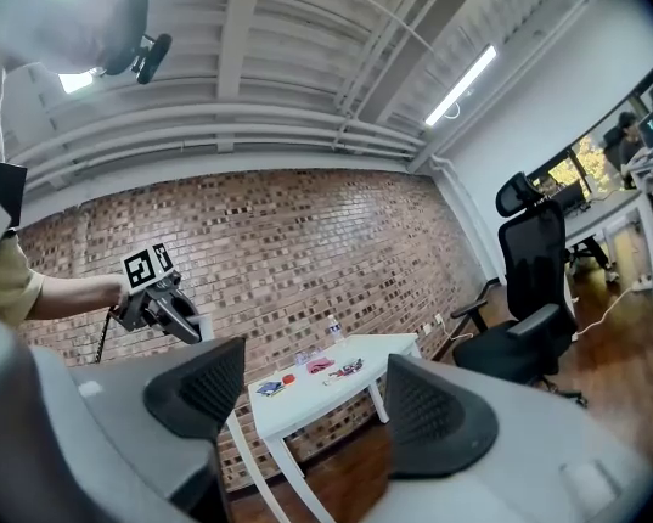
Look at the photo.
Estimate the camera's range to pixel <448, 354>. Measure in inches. Around 65.8 inches.
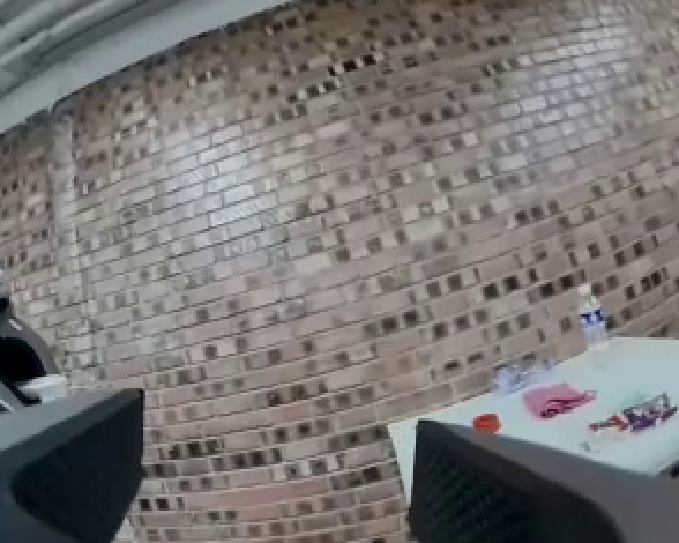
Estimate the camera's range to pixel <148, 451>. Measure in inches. Around 40.2 inches.
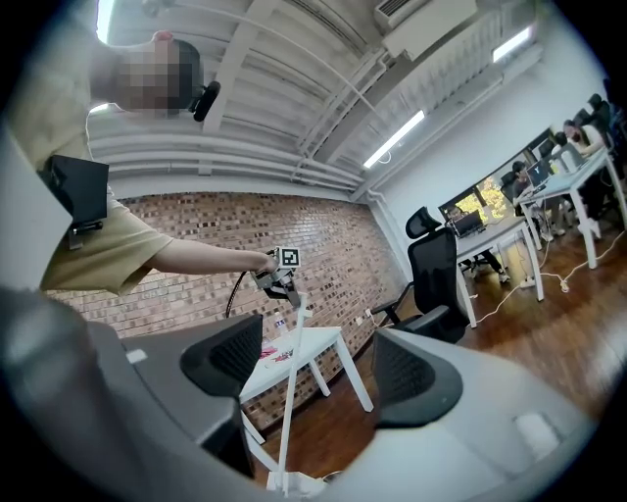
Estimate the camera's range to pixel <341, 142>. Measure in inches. Around 74.7 inches.
